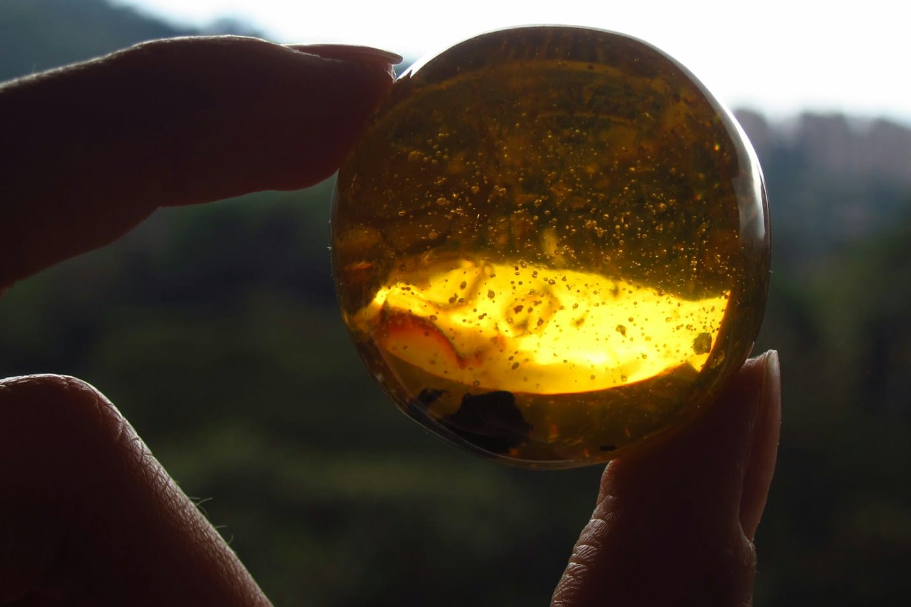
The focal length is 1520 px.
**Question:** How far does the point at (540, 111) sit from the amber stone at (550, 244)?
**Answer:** 1.2 cm

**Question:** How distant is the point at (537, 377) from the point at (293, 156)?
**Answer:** 3.0 cm

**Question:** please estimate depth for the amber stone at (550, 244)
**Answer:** 12.3 cm

